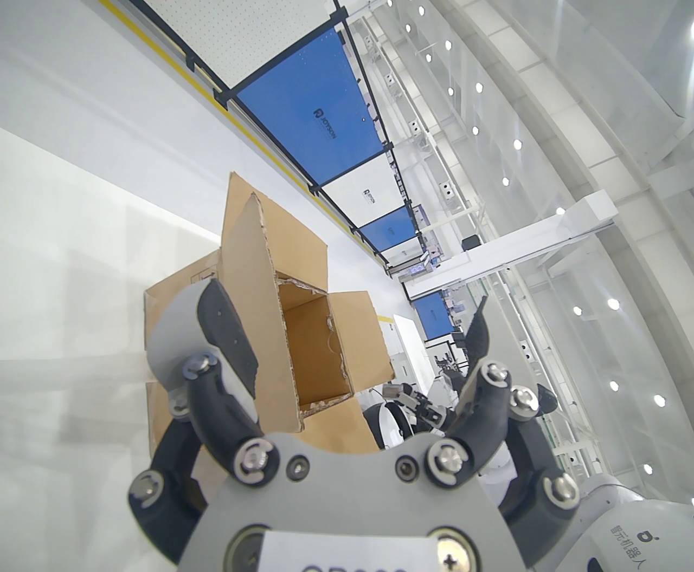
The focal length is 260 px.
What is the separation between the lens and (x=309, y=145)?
2.719 m

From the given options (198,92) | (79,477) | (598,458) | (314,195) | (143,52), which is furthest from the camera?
(598,458)

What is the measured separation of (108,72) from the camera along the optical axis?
1.115 meters

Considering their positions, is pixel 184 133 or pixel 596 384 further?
pixel 596 384

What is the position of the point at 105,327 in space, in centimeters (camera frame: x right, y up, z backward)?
(-32.3, -5.4, -32.1)

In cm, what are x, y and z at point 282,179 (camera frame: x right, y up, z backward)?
(-73.7, 110.1, -264.9)

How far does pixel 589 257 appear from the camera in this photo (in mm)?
6924

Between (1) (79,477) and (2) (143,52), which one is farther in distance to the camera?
(2) (143,52)

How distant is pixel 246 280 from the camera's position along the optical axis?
0.285 metres

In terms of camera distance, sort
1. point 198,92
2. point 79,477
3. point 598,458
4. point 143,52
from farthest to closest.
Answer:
point 598,458 → point 198,92 → point 143,52 → point 79,477

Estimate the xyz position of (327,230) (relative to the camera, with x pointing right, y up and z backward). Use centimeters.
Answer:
(-34.4, 73.2, -340.8)

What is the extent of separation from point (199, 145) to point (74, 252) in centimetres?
166.2

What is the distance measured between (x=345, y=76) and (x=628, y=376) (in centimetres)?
996.2

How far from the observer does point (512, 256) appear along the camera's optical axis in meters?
6.920

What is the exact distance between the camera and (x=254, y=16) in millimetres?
1589

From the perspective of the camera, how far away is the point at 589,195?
5792 mm

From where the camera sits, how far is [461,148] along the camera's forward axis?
8672 mm

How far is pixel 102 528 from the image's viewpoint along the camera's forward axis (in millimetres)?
239

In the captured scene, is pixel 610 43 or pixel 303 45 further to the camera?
pixel 610 43

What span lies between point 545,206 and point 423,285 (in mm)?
4244

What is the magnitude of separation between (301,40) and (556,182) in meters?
7.947

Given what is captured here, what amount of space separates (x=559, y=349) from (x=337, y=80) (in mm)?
9343

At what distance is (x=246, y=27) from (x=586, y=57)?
345.29 inches
